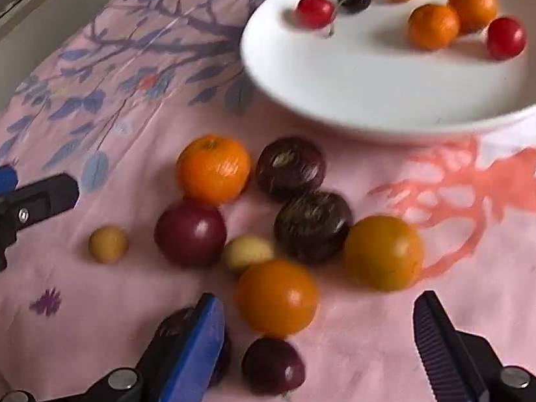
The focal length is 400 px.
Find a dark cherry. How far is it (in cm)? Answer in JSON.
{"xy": [273, 365], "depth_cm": 15.2}
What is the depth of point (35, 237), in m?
0.251
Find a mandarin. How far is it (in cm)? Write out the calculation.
Position in the image: (213, 168)
Opposite edges: (178, 158), (248, 180)
Span in the image = sqrt((248 - 178)**2 + (180 - 158)**2) = 73 px
Physical span ~ 4.3 cm
Distance = focal length * physical span / span in the image = 400 * 4.3 / 73 = 23.6 cm
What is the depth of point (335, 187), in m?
0.230
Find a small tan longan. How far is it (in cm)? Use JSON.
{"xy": [108, 243], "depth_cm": 21.5}
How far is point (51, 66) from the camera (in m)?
0.423
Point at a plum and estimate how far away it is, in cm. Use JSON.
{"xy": [190, 233], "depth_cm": 19.2}
